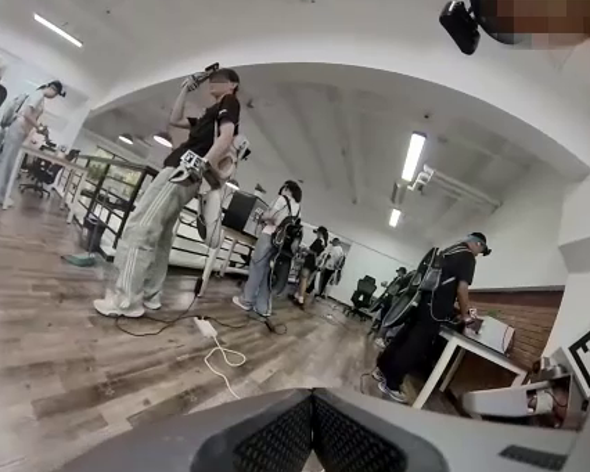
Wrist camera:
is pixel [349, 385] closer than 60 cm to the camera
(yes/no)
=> No.
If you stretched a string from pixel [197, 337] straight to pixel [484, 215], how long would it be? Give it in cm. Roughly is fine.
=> Somewhere around 455 cm.
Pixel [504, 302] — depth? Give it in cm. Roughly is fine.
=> I'd say 163 cm.
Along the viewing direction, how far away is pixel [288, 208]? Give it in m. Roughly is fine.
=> It's roughly 2.30 m from the lens.
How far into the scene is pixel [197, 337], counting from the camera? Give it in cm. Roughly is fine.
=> 123 cm, roughly.
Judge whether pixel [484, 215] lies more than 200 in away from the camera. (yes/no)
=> No.
